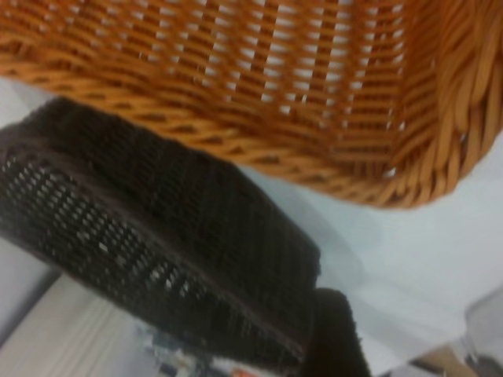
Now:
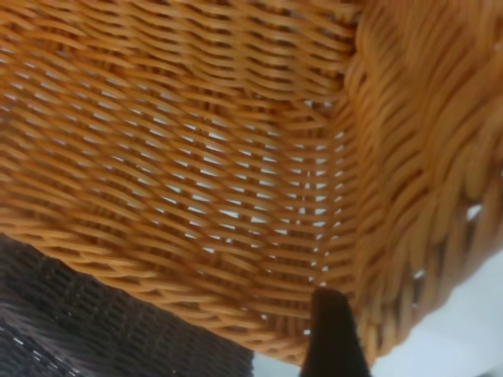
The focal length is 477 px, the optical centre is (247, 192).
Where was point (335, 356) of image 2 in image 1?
on the gripper
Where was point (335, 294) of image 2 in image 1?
on the gripper
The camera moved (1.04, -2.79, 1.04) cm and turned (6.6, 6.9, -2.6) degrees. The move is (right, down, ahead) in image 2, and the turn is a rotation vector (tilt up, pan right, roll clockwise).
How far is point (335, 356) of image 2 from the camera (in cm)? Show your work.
Match in image 1: it moves with the camera, so can't triangulate
Estimated depth: about 9.0 cm
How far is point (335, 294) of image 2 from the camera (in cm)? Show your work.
Match in image 1: it moves with the camera, so can't triangulate
Estimated depth: about 11.9 cm
